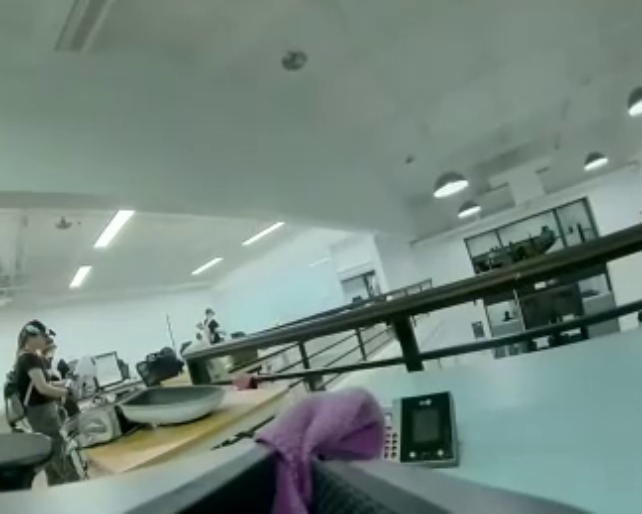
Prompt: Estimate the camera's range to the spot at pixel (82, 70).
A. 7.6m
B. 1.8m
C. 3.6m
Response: B.

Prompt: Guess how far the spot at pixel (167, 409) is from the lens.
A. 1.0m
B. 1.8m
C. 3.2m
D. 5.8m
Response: A.

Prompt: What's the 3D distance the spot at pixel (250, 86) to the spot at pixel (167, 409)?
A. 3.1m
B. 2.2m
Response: A.

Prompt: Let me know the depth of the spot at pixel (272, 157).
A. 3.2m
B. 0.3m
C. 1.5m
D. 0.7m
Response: A.

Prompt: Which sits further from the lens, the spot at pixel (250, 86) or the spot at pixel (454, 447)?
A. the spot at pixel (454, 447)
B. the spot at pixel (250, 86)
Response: B.

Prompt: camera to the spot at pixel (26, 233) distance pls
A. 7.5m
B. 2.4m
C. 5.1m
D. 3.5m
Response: D.

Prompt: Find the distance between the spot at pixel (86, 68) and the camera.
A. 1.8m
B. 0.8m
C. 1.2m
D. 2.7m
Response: A.

